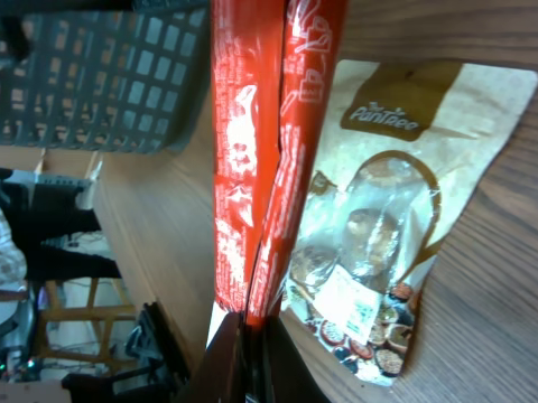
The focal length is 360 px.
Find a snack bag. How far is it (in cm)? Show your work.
Position in the image: (421, 116)
Edge pixels: (315, 332), (444, 61)
Span in the image = √((444 − 315)² + (332 − 61)²) = 300 px
Actual span ≈ 21.8 cm
Depth = focal length × actual span / span in the image = 360 × 21.8 / 300 = 26.2 cm
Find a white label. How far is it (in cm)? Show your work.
Position in the image: (346, 302)
Edge pixels: (323, 285), (374, 322)
Span in the image = √((374 − 323)² + (322 − 285)²) = 63 px
Actual span ≈ 4.5 cm
Depth = focal length × actual span / span in the image = 360 × 4.5 / 63 = 25.7 cm
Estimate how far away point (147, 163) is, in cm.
62.4
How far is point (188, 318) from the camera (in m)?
0.478
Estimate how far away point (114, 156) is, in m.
0.761
